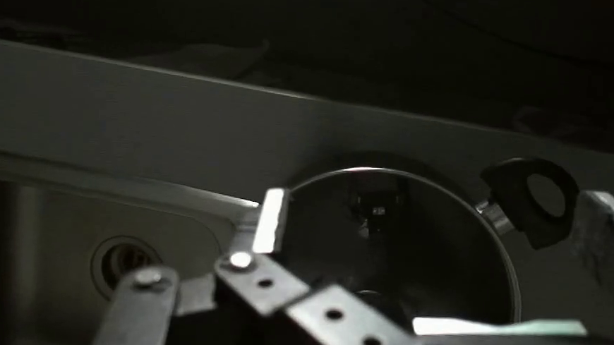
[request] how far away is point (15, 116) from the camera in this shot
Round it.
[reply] 58 cm.
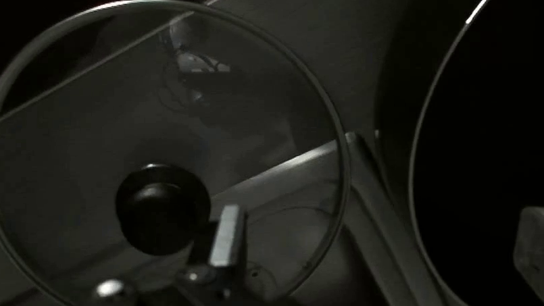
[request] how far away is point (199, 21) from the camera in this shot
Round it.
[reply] 31 cm.
